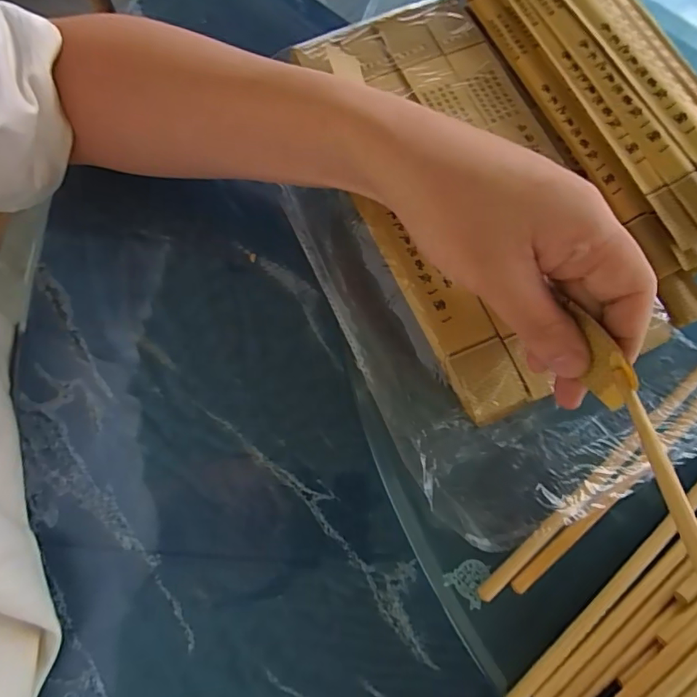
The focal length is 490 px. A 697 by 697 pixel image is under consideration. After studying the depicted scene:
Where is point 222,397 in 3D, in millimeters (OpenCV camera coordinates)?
(-80, 31, 321)

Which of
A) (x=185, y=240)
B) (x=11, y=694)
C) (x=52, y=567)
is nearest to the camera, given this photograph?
(x=11, y=694)

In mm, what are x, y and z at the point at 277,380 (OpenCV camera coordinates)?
(-46, 20, 323)

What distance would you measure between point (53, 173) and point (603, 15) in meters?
0.35

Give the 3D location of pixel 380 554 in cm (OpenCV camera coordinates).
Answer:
(1.9, 12.1, 29.3)

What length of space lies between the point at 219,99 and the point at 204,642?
0.962 feet

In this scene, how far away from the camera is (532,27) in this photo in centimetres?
30.3

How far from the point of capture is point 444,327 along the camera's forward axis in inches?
10.79

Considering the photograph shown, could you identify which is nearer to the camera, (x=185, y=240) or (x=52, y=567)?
(x=52, y=567)

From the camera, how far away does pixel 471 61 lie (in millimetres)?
320

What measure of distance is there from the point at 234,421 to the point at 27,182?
0.610ft

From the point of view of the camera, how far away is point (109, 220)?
14.07 inches

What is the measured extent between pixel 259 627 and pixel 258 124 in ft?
0.90

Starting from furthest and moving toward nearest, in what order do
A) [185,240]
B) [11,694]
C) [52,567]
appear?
[185,240], [52,567], [11,694]

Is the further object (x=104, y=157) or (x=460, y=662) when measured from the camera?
(x=104, y=157)

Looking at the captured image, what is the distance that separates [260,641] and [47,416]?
188mm

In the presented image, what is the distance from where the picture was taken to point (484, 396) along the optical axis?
261 millimetres

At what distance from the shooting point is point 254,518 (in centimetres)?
30.0

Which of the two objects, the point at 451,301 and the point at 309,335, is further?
the point at 309,335

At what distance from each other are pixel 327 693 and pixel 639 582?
17.4cm

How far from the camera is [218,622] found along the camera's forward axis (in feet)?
0.94

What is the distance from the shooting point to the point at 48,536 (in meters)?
0.30

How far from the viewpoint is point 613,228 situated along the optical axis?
19.3 cm
